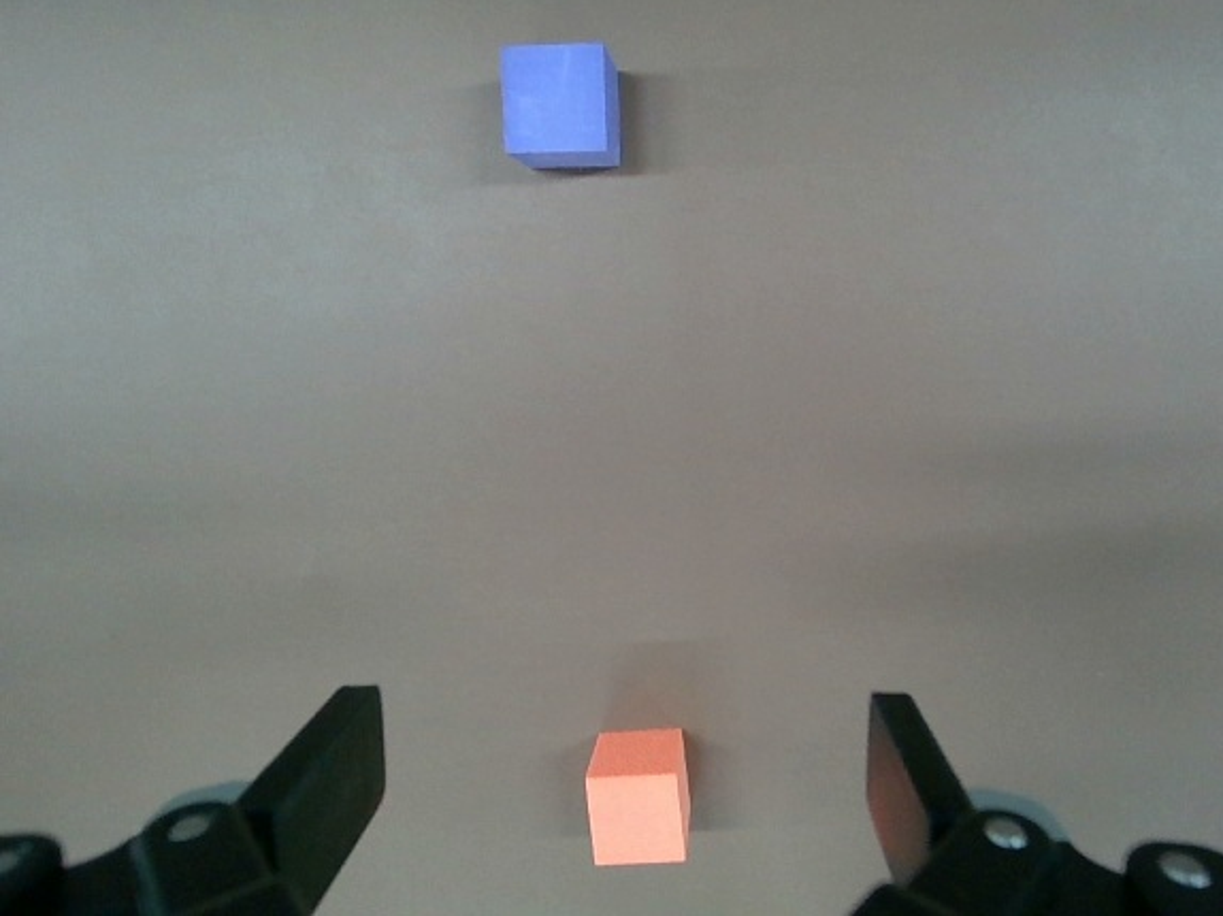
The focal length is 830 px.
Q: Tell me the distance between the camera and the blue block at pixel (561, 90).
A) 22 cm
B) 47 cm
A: B
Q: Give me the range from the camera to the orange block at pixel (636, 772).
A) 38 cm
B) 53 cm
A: B
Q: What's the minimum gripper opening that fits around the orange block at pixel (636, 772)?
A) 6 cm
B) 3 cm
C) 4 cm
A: A
